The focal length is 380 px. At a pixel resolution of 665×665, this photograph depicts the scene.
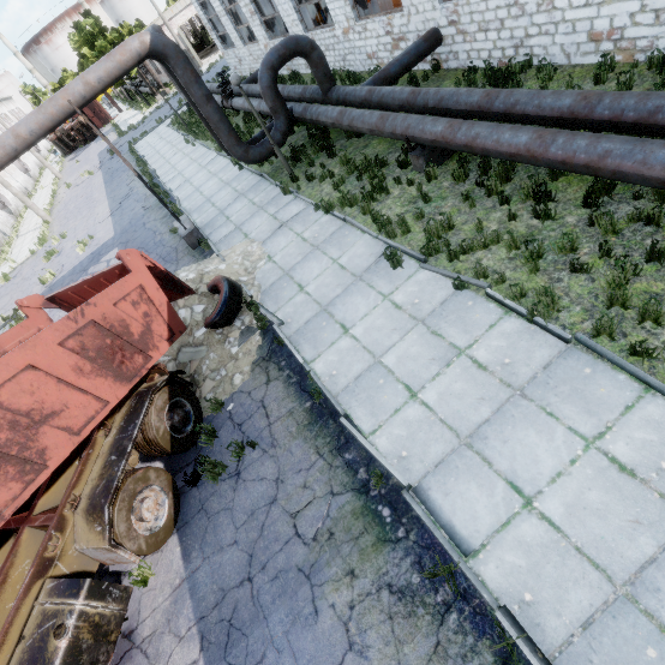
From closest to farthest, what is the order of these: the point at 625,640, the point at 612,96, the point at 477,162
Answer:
1. the point at 625,640
2. the point at 612,96
3. the point at 477,162

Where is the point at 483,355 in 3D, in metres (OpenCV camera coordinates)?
(2.26, 0.34, 5.89)

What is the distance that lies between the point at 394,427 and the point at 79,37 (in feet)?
163

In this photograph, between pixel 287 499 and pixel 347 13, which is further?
pixel 347 13

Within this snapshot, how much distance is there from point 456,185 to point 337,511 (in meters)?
7.13

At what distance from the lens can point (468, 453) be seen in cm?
516

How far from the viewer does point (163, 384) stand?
7.50 metres

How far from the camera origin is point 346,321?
7622mm

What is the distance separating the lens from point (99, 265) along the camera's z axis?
1649 centimetres

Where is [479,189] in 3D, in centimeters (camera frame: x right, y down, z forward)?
(312, -306, 819)

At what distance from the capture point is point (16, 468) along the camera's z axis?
4.42 metres

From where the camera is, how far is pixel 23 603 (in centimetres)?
486

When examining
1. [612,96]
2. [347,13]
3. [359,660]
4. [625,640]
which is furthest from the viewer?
[347,13]

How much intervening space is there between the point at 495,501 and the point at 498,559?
60cm

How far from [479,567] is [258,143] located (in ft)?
41.8

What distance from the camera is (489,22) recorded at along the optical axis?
10236 mm

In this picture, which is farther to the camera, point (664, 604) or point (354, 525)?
point (354, 525)

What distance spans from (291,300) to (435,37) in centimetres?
971

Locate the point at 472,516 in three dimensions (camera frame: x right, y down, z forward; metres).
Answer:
(1.65, 2.17, 4.70)

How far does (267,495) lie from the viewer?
6123 millimetres

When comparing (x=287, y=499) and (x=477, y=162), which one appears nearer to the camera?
(x=287, y=499)

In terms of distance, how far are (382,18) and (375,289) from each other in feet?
37.6

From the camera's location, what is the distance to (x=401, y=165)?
9.89 meters
